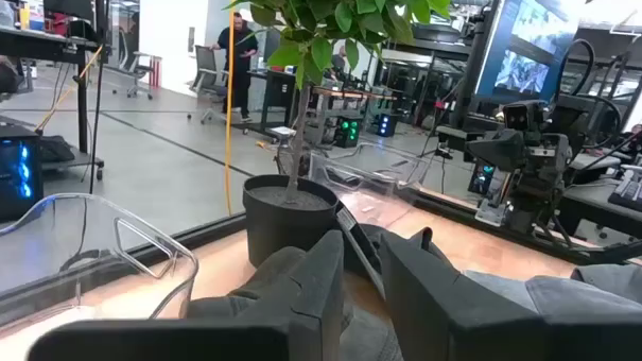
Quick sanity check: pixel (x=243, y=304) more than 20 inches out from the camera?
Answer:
no
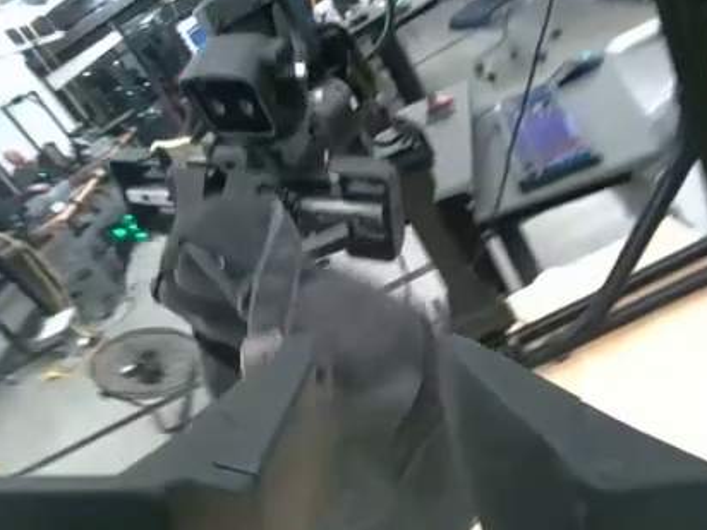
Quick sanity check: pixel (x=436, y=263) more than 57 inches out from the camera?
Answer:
no
